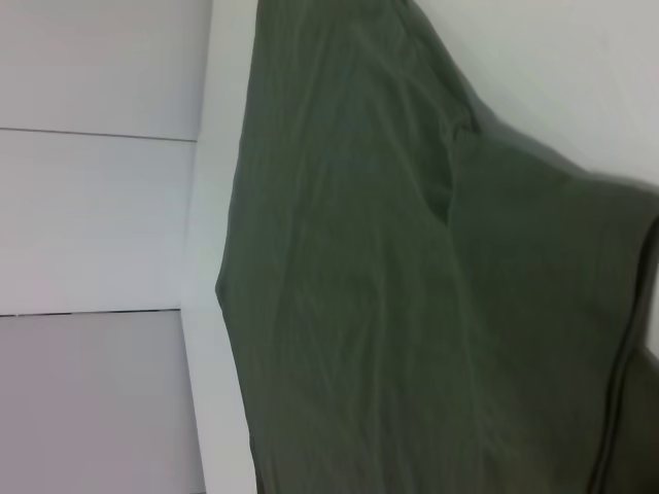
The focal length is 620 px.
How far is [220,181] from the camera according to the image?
861 millimetres

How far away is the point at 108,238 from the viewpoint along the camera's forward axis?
1.13 m

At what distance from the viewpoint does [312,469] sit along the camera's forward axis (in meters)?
0.48

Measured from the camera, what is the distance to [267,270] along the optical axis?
2.016ft

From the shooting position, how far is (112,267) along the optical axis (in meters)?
1.17

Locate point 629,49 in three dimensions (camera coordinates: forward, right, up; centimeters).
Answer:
(19.1, 8.9, 6.0)

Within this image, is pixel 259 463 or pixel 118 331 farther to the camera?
pixel 118 331

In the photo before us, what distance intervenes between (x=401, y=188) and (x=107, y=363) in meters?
0.97

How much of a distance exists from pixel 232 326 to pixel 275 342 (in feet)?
0.69

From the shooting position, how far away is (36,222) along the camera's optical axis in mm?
1065

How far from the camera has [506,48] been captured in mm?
251

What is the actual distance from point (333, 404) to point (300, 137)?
214mm

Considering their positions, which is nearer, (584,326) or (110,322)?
(584,326)

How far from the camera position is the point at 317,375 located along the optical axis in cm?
46.9

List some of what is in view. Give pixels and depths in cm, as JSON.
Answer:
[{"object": "shirt", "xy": [360, 289], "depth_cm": 38.9}]

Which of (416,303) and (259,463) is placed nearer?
(416,303)

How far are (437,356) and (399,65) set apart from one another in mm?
153

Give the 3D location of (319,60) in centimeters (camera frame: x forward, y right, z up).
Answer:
(45.9, -1.1, 13.9)
